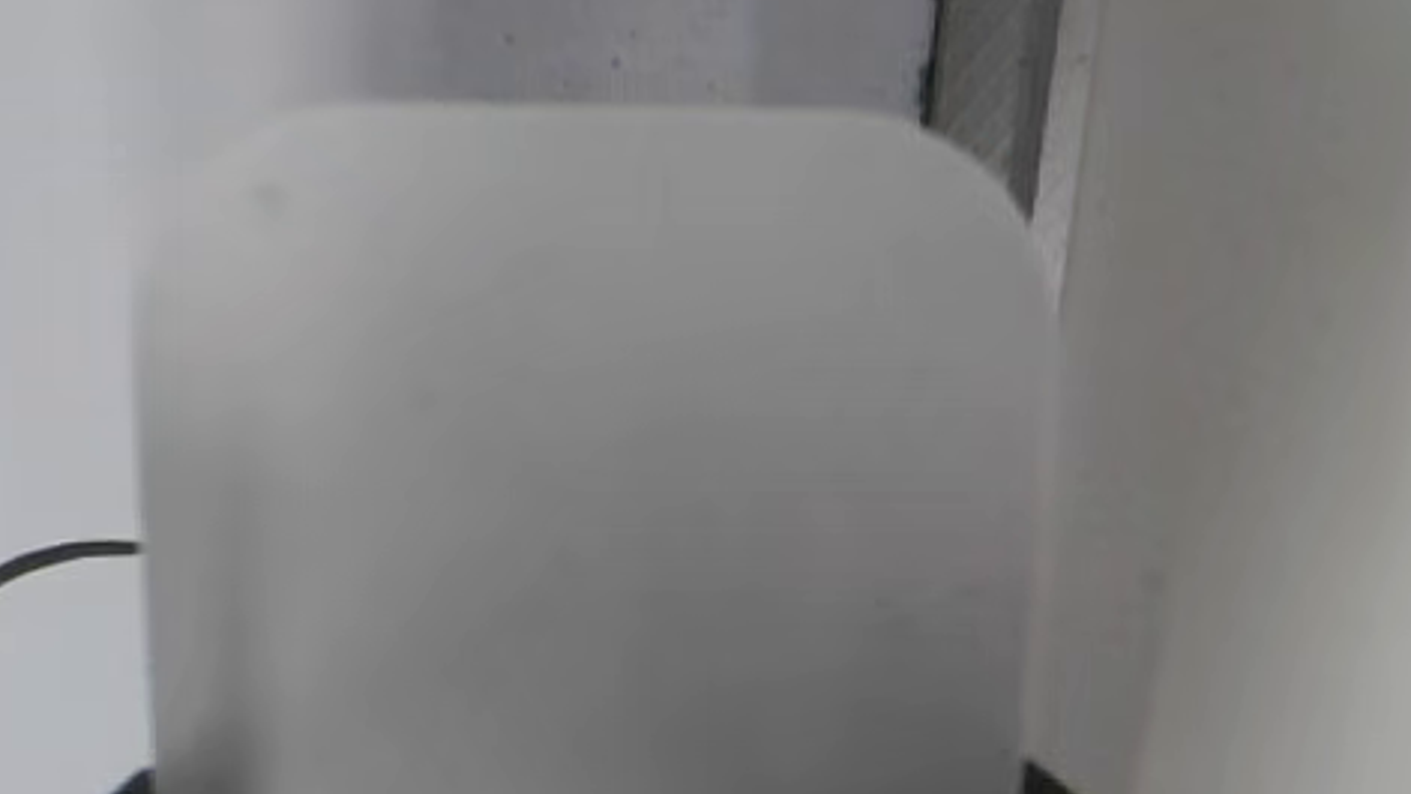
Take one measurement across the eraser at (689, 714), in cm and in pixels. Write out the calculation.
Actual size ≈ 6.1 cm
Edge pixels: (157, 714), (1020, 714)
Size in pixels = 1020 − 157 = 863 px
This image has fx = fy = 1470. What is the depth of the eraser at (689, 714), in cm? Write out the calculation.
Depth = focal length × actual size / size in pixels = 1470 × 6.1 / 863 = 10.4 cm
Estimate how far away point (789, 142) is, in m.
0.10
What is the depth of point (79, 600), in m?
0.20
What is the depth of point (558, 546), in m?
0.10
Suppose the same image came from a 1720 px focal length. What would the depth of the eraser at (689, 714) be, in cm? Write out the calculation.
Depth = focal length × actual size / size in pixels = 1720 × 6.1 / 863 = 12.2 cm
